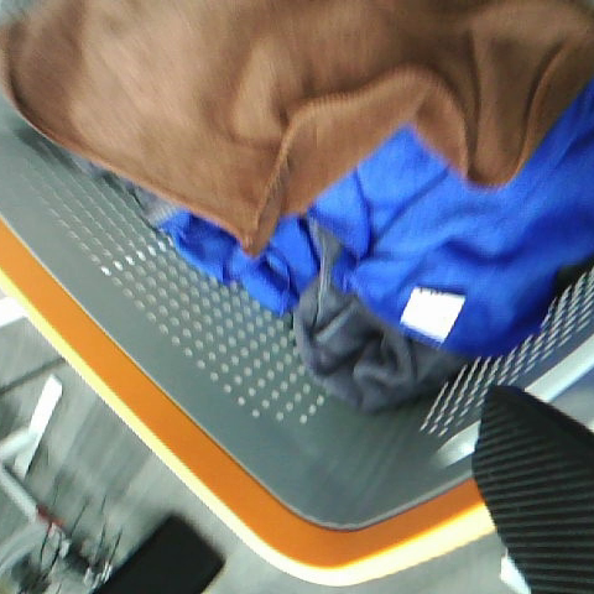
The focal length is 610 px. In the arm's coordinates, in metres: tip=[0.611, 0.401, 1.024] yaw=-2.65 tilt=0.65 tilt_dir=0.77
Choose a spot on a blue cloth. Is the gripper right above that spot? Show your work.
Blue cloth: at (463, 235)
Going straight down, the gripper lands at: (517, 151)
Error right in the image ≈ -0.014 m
Error up in the image ≈ -0.046 m
Image right, in the arm's axes = (cos(yaw), sin(yaw)) = (cos(-2.65), sin(-2.65)) = (-0.882, -0.472)
Image up, in the arm's axes = (-sin(yaw), cos(yaw)) = (0.472, -0.882)
Move = error right × image right + error up × image up = -0.014 × (-0.882, -0.472) + (-0.046) × (0.472, -0.882) = (-0.009, 0.047) m
Target = tip + move = (0.611, 0.401) + (-0.009, 0.047) = (0.602, 0.448) m
Length of the move = √((-0.009)² + 0.047²) = 0.048 m
Lined up (within 0.02 m)? 0.048 ≥ 0.02, so no
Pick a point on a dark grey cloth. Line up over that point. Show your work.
Dark grey cloth: at (364, 359)
Going straight down, the gripper lands at: (517, 151)
Error right in the image ≈ -0.047 m
Error up in the image ≈ -0.129 m
Image right, in the arm's axes = (cos(yaw), sin(yaw)) = (cos(-2.65), sin(-2.65)) = (-0.882, -0.472)
Image up, in the arm's axes = (-sin(yaw), cos(yaw)) = (0.472, -0.882)
Move = error right × image right + error up × image up = -0.047 × (-0.882, -0.472) + (-0.129) × (0.472, -0.882) = (-0.019, 0.136) m
Target = tip + move = (0.611, 0.401) + (-0.019, 0.136) = (0.592, 0.537) m
Length of the move = √((-0.019)² + 0.136²) = 0.137 m
Lined up before the move (within 0.02 m)? 0.137 ≥ 0.02, so no
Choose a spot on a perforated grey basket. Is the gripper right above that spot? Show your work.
Perforated grey basket: at (214, 359)
Going straight down, the gripper lands at: (517, 151)
Error right in the image ≈ -0.116 m
Error up in the image ≈ -0.133 m
Image right, in the arm's axes = (cos(yaw), sin(yaw)) = (cos(-2.65), sin(-2.65)) = (-0.882, -0.472)
Image up, in the arm's axes = (-sin(yaw), cos(yaw)) = (0.472, -0.882)
Move = error right × image right + error up × image up = -0.116 × (-0.882, -0.472) + (-0.133) × (0.472, -0.882) = (0.040, 0.172) m
Target = tip + move = (0.611, 0.401) + (0.040, 0.172) = (0.651, 0.573) m
Length of the move = √(0.040² + 0.172²) = 0.177 m
Lined up (within 0.02 m)? 0.177 ≥ 0.02, so no
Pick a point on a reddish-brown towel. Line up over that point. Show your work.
Reddish-brown towel: at (214, 111)
Going straight down, the gripper lands at: (517, 151)
Error right in the image ≈ -0.144 m
Error up in the image ≈ -0.002 m
Image right, in the arm's axes = (cos(yaw), sin(yaw)) = (cos(-2.65), sin(-2.65)) = (-0.882, -0.472)
Image up, in the arm's axes = (-sin(yaw), cos(yaw)) = (0.472, -0.882)
Move = error right × image right + error up × image up = -0.144 × (-0.882, -0.472) + (-0.002) × (0.472, -0.882) = (0.126, 0.070) m
Target = tip + move = (0.611, 0.401) + (0.126, 0.070) = (0.737, 0.471) m
Length of the move = √(0.126² + 0.070²) = 0.144 m
Lined up before the move (within 0.02 m)? 0.144 ≥ 0.02, so no
